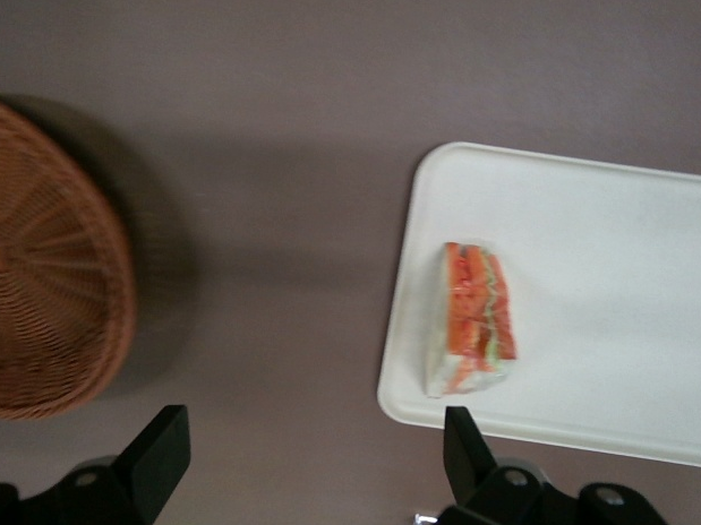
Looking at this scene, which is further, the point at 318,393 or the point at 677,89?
the point at 318,393

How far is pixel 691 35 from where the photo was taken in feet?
1.016

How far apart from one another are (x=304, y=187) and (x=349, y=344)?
152mm

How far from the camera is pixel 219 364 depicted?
16.97 inches

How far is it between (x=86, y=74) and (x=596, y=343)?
485 millimetres

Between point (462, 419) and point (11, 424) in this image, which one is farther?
point (11, 424)

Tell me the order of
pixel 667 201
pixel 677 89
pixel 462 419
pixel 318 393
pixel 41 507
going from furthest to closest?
pixel 318 393 > pixel 667 201 > pixel 677 89 > pixel 462 419 > pixel 41 507

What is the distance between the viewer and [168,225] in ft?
1.267

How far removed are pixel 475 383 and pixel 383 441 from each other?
6.04 inches

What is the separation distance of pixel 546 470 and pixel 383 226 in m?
0.304

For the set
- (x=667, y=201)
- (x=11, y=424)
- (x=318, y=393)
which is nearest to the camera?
(x=667, y=201)

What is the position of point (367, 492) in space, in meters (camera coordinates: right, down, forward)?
(0.018, 0.251, 0.471)

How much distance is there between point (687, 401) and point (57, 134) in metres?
0.607

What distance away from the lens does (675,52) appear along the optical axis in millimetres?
313

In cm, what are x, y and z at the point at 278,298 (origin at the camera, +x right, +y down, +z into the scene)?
(-6.6, 3.3, 40.2)

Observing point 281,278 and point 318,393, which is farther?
point 318,393

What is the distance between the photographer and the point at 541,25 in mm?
315

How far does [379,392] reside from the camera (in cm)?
42.1

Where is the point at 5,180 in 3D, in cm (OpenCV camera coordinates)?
(-28.8, -6.8, 36.7)

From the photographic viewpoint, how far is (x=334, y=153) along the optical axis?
35.6 cm

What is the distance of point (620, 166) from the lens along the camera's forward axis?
34.0 cm

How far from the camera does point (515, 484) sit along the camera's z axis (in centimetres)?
10.0

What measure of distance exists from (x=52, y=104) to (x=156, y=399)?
0.949 ft
